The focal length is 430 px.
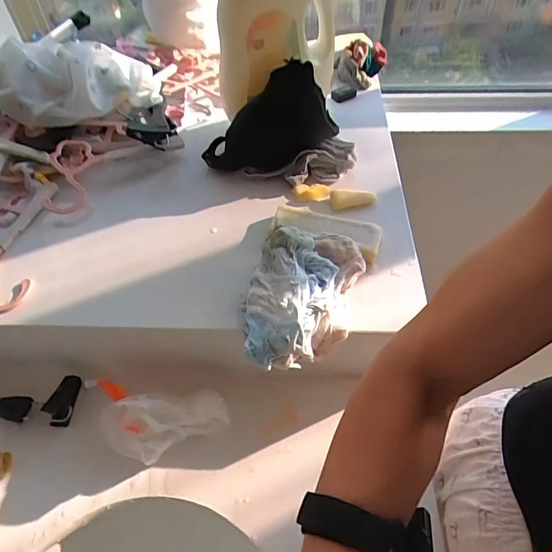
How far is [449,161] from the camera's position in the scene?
105.4 cm

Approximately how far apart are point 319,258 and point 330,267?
1.6 centimetres

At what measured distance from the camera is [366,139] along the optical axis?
2.116 feet

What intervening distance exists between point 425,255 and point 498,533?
3.009 ft

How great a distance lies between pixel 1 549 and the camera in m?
0.410

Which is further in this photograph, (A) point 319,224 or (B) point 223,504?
(A) point 319,224

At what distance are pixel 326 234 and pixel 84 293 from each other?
0.278 metres

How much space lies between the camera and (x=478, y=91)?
103.1 cm

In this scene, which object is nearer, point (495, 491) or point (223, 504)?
point (495, 491)

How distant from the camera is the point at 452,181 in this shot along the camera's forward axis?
108.0 centimetres

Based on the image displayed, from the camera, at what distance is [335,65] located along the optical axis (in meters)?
0.748

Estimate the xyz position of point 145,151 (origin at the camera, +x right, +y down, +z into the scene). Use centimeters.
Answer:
(-19.0, -18.1, 62.1)

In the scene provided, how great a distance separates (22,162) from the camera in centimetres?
57.9

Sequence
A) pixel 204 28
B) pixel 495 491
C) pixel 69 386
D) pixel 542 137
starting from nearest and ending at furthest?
pixel 495 491
pixel 69 386
pixel 204 28
pixel 542 137

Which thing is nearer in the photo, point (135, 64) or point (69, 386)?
point (69, 386)

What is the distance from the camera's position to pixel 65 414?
0.474m

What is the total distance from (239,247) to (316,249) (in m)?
0.102

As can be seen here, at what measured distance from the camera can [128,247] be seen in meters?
0.501

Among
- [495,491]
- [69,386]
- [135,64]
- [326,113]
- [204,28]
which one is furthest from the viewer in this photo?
[204,28]

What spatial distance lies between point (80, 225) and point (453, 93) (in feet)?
2.973

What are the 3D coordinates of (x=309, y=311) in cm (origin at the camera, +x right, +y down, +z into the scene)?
(3.3, 3.5, 42.3)

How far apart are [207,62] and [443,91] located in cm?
58.8

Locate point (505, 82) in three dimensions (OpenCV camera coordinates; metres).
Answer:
(0.547, -0.461, 1.015)
